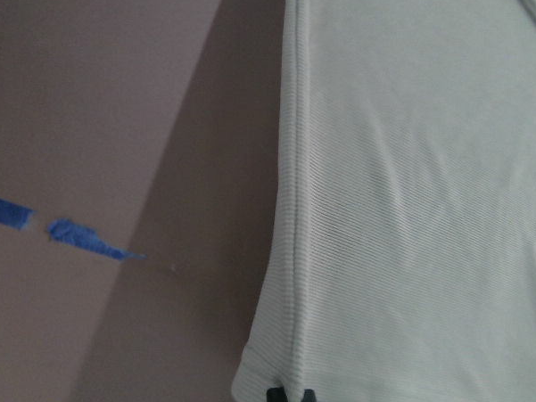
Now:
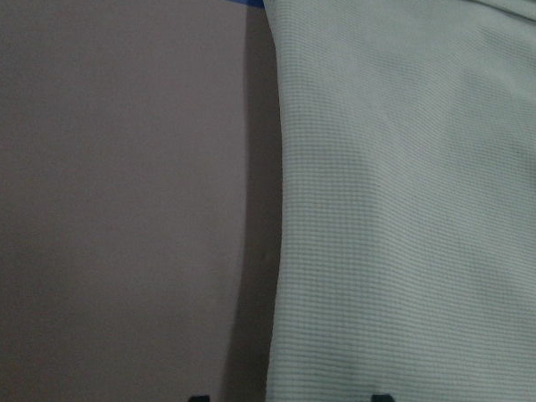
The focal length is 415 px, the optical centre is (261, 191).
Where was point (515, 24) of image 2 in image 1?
out of view
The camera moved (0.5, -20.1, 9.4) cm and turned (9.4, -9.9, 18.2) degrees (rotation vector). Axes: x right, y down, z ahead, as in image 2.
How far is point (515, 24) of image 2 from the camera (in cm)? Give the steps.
Match in image 1: out of view, so can't triangulate
Depth by eye ≈ 26.1 cm
